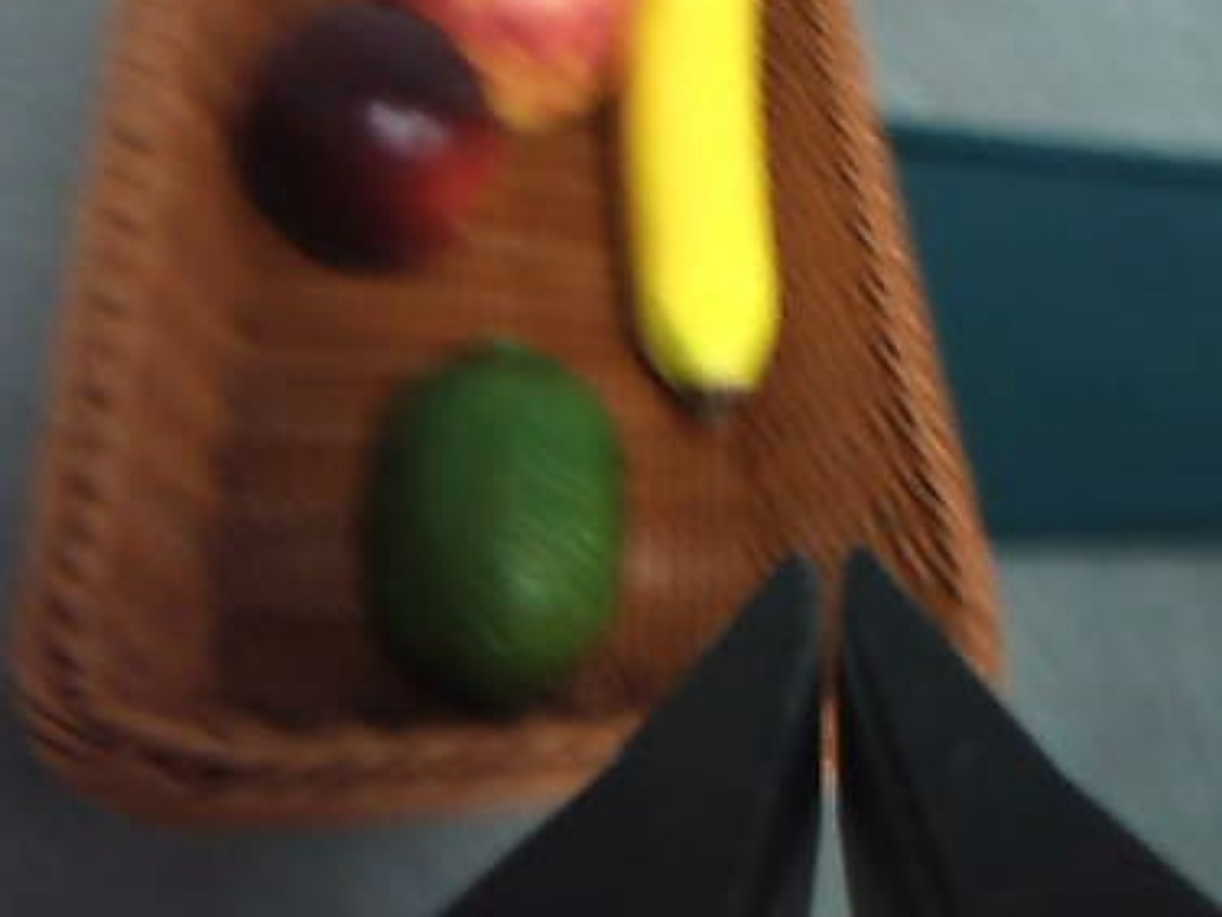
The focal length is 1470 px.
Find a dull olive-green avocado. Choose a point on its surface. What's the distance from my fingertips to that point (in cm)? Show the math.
Where the fingertips would meet: pixel (842, 597), depth ≈ 12.3 cm
Dull olive-green avocado: pixel (498, 521), depth ≈ 30.5 cm
Forward = object depth − fingertip depth = 30.5 − 12.3 = 18.2 cm
Right of the fingertips ≈ -7.0 cm
Down from the fingertips ≈ 2.8 cm
Distance = √(forward² + right² + down²) = √(18.2² + (-7.0)² + 2.8²) = 19.7 cm
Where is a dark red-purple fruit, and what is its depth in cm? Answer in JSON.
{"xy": [365, 131], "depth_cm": 35.1}
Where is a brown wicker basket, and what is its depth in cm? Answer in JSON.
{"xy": [157, 538], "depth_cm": 30.2}
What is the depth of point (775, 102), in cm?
45.2
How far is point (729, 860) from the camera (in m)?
0.079
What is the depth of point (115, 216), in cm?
31.3
